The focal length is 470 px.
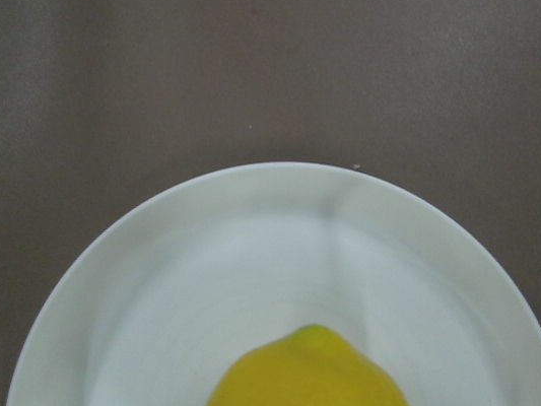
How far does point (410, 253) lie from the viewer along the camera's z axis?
6.81 inches

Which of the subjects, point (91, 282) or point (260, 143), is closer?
point (91, 282)

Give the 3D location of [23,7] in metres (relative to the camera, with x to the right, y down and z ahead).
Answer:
(-0.105, -0.084, 0.201)

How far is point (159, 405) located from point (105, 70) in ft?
0.438

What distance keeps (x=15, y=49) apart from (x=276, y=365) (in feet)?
0.546

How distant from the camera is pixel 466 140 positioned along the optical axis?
19.2cm

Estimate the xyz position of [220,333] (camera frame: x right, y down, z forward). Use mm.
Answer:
(-18, 47, 171)

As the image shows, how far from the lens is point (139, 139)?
190 mm

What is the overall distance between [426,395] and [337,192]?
0.079 meters

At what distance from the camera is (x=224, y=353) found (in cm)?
17.0

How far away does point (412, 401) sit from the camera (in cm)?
16.7

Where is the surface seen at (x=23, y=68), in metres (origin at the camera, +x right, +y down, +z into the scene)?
(-0.103, -0.056, 0.196)

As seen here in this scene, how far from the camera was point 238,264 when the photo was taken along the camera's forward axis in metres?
0.175

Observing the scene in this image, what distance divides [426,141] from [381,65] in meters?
0.037

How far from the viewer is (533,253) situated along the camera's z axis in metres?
0.184

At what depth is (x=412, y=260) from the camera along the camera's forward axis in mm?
173

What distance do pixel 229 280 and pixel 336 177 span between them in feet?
0.179

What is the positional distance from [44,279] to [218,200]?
0.074 metres

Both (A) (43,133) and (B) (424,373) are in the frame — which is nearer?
(B) (424,373)

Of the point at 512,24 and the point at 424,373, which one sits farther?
the point at 512,24

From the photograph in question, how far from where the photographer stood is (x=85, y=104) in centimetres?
19.3
